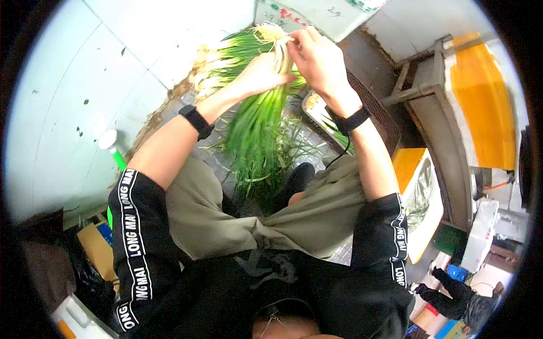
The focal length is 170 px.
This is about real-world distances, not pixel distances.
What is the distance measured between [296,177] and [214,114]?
0.611m

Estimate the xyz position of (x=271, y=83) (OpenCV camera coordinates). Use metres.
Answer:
(0.003, -0.153, 0.282)

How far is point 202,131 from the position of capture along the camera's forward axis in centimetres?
24.8

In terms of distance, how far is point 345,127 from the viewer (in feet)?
0.875

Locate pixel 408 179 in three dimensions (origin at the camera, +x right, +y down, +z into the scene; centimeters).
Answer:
(73.7, 5.2, 69.7)

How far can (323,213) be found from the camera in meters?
0.386

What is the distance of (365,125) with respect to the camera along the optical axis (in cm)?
24.9

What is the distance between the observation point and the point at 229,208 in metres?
0.790

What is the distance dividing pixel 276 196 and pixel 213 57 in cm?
70.8

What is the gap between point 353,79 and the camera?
2.561 ft

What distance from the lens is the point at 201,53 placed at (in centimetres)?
60.4

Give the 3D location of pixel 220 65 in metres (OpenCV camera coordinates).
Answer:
(-0.224, -0.473, 0.660)

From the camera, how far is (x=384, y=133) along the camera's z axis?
2.880 feet

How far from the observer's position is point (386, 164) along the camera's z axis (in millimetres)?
254
